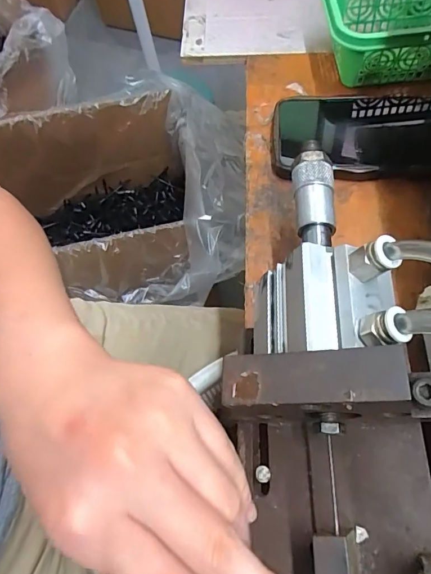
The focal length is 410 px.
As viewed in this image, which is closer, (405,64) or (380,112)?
(405,64)

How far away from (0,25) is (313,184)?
1184 mm

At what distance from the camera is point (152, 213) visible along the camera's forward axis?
2.891 ft

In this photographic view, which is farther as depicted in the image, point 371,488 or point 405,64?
point 405,64

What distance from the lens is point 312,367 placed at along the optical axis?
0.513ft

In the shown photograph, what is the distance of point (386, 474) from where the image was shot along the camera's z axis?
193 millimetres

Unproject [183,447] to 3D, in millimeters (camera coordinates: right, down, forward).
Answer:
(-11, 59, 158)

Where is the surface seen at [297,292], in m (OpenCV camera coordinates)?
(0.040, 0.002, 0.191)

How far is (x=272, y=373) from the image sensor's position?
16.1 centimetres

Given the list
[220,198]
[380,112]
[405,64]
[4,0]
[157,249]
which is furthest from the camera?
[4,0]

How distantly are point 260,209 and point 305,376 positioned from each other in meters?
0.177

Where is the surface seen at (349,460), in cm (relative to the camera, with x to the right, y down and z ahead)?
(6.6, 8.3, 20.1)

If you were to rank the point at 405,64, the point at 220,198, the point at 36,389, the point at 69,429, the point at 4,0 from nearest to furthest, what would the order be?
the point at 69,429
the point at 36,389
the point at 405,64
the point at 220,198
the point at 4,0

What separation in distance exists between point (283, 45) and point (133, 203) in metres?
0.556

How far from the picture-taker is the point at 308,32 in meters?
0.376

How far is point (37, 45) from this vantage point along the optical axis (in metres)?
0.882

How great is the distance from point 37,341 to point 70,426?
60mm

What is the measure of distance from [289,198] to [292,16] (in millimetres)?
221

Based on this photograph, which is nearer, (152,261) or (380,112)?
(380,112)

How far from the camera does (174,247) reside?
2.095ft

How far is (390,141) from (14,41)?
82.9 centimetres

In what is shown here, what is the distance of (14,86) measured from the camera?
34.24 inches

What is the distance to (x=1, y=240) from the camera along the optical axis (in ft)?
0.923
